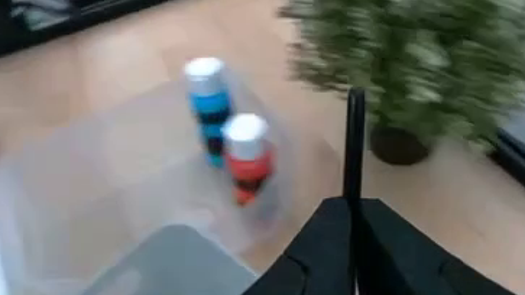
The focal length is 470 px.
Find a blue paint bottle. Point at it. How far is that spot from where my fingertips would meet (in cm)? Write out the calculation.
Where the fingertips would meet: pixel (348, 214), depth ≈ 10.9 cm
Blue paint bottle: pixel (211, 106), depth ≈ 37.9 cm
Ahead = object depth - fingertip depth = 37.9 - 10.9 = 27.0 cm
Right of the fingertips ≈ -8.5 cm
Down from the fingertips ≈ -4.2 cm
Distance = √(ahead² + right² + down²) = √(27.0² + (-8.5)² + (-4.2)²) = 28.6 cm
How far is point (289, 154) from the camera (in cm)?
43.4
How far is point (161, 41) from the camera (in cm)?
58.2
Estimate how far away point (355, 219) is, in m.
0.093
